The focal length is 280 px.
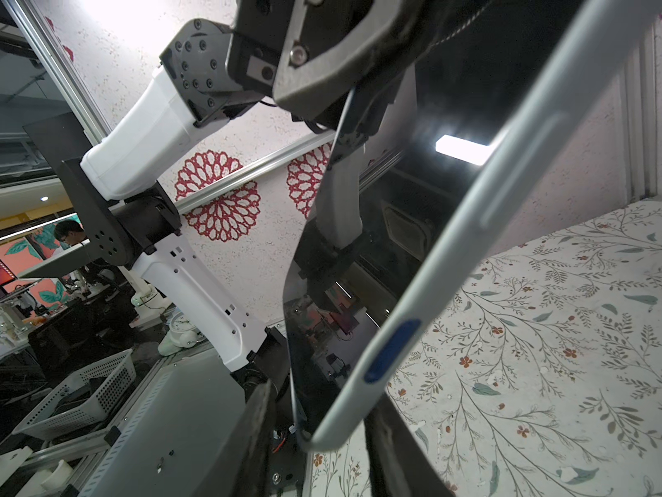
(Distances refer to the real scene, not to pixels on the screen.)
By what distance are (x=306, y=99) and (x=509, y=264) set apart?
0.593m

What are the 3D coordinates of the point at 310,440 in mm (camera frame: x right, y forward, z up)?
(-6, 84, -53)

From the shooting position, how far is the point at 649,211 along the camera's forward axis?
1.759 ft

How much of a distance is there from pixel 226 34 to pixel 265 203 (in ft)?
1.559

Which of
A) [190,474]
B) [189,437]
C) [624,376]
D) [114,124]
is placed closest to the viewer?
[624,376]

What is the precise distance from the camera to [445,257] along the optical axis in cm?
5.1

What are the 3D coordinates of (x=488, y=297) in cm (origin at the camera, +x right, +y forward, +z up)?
(28.7, 52.1, -8.3)

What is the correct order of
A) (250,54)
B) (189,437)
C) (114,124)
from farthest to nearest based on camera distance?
1. (114,124)
2. (189,437)
3. (250,54)

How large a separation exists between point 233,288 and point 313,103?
2.292 ft

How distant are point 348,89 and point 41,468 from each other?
1.013 metres

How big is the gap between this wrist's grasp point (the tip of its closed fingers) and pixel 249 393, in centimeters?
34.3

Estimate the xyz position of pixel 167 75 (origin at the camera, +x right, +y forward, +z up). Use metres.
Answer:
(-0.139, 0.227, 0.137)

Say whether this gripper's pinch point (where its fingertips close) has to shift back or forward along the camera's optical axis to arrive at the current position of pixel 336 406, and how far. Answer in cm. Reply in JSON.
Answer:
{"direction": "back", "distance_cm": 2.1}

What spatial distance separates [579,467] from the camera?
0.285 meters

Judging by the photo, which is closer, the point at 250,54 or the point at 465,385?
the point at 250,54

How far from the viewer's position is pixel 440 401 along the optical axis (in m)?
0.395

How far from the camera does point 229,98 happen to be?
225mm

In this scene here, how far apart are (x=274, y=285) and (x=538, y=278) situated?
1.873 feet

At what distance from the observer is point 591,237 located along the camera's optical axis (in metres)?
0.541

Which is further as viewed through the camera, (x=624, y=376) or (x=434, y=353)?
(x=434, y=353)

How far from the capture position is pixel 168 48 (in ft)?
0.698

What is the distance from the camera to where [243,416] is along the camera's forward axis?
7.7cm

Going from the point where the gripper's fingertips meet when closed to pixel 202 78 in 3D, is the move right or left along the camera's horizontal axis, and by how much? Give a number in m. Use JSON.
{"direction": "left", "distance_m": 0.098}

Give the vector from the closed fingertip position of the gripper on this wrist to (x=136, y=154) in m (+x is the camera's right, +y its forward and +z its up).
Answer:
(-0.199, 0.186, 0.140)

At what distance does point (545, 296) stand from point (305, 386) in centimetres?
52.2

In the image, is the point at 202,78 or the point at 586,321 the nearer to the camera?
the point at 202,78

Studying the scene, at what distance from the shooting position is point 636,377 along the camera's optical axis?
0.329 m
